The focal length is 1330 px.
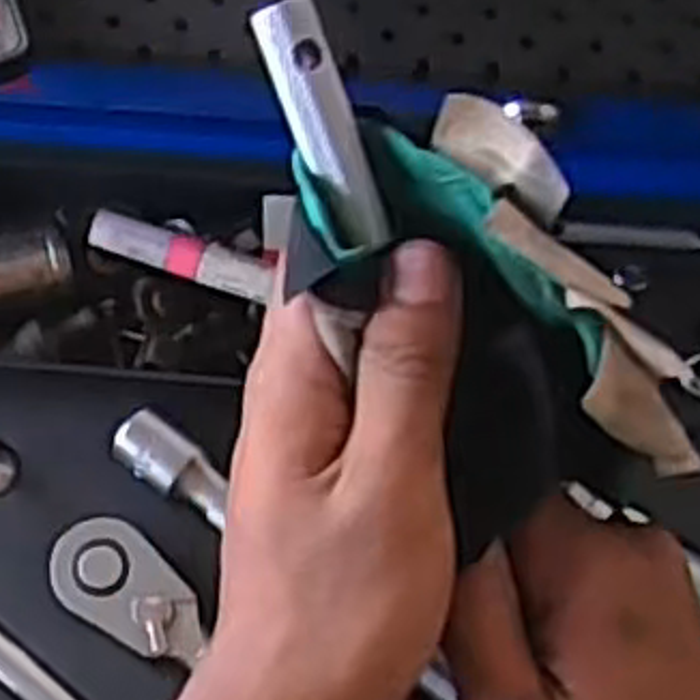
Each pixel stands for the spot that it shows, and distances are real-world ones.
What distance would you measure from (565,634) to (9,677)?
0.17 meters

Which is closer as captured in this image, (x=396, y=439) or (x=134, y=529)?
(x=396, y=439)

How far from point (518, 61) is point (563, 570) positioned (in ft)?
0.53

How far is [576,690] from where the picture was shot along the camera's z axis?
344 mm

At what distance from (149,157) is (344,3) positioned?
11.4 cm

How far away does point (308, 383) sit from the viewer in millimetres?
338

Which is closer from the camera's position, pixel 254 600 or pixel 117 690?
pixel 254 600

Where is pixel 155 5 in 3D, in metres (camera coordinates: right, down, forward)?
(-0.062, -0.111, 0.421)

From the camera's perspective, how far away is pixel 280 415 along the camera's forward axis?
337mm

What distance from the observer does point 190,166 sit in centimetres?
50.1

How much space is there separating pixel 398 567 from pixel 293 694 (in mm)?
41

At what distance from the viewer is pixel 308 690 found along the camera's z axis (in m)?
0.32

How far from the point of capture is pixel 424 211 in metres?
0.34

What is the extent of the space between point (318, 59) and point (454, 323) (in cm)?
7.5

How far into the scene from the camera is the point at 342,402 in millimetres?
341

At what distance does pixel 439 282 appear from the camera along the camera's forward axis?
33.7 centimetres

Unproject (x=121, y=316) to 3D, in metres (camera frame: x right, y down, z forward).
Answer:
(-0.085, -0.012, 0.486)

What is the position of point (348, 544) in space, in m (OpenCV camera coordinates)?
(-0.001, 0.047, 0.322)

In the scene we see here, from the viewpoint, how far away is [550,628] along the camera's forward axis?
0.35 meters

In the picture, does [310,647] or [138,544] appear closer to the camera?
[310,647]

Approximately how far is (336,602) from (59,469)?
148 mm
